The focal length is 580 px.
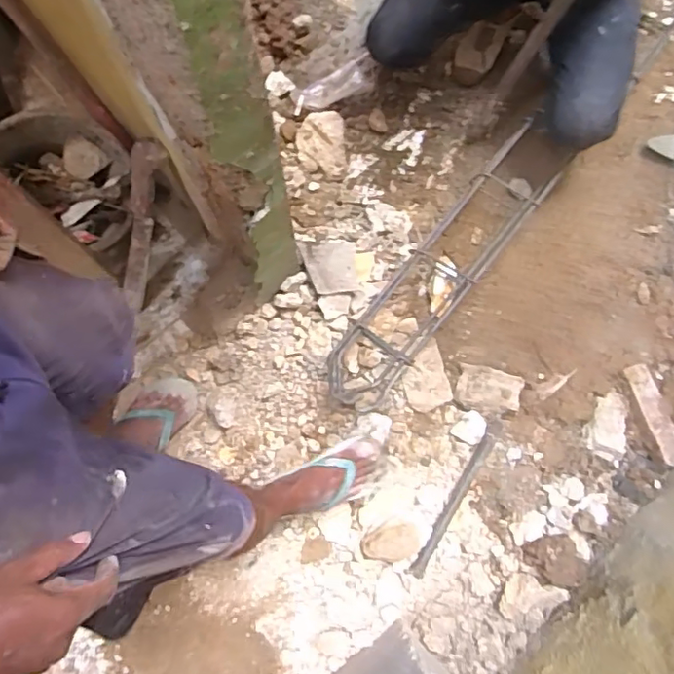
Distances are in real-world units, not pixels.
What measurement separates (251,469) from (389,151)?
80.2cm

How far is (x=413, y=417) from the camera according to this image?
1163mm

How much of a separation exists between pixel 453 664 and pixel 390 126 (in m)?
1.147

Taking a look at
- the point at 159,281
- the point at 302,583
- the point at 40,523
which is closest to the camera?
the point at 40,523

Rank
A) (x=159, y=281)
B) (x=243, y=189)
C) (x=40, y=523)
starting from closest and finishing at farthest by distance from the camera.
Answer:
(x=40, y=523) < (x=243, y=189) < (x=159, y=281)

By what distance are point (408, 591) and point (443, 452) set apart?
268 millimetres

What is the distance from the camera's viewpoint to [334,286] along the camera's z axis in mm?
1208

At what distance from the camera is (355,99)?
4.568 feet

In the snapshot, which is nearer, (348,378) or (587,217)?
(348,378)

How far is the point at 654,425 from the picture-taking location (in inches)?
44.18

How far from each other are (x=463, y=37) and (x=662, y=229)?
664 millimetres

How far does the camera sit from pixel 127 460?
0.575 metres

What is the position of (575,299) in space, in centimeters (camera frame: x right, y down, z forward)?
(51.4, -8.1, 123.9)

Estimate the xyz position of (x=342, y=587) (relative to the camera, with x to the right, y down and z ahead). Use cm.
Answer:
(1.0, 47.6, 109.5)

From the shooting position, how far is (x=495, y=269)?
1.286m

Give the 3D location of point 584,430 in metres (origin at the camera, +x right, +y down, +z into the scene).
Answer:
(0.479, 0.182, 1.111)

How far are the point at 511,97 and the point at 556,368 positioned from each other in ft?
2.349

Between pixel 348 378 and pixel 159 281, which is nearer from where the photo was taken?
pixel 348 378

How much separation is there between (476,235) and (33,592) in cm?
111.2

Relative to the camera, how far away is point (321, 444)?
1183mm

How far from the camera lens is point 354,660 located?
3.479 ft

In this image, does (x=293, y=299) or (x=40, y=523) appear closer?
(x=40, y=523)

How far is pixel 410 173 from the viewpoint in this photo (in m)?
1.356
